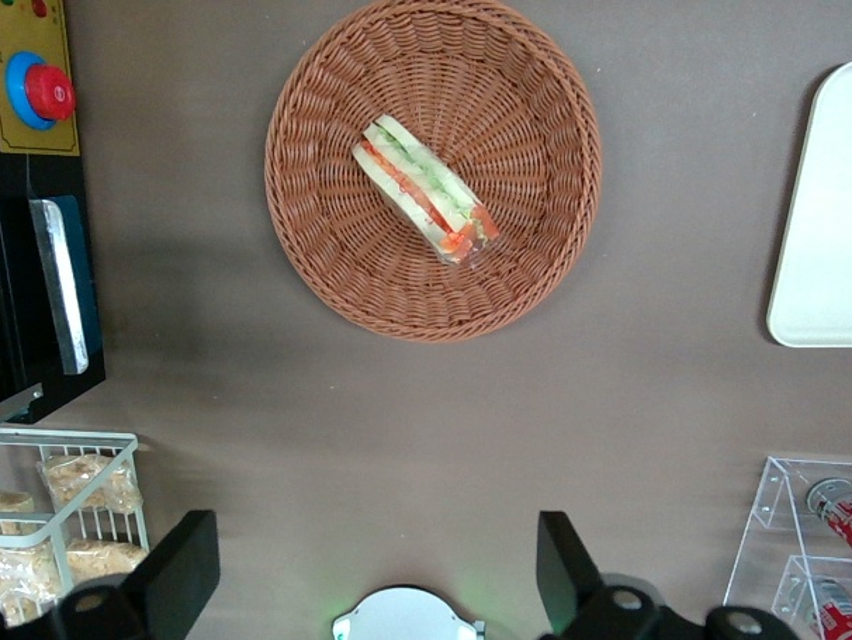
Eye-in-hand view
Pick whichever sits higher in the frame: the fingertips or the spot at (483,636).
the fingertips
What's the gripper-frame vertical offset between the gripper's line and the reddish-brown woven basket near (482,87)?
up 22.4 centimetres
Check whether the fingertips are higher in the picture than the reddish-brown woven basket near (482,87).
no
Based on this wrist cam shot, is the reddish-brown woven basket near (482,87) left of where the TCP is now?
no
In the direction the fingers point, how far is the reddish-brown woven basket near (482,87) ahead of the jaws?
36.2 centimetres
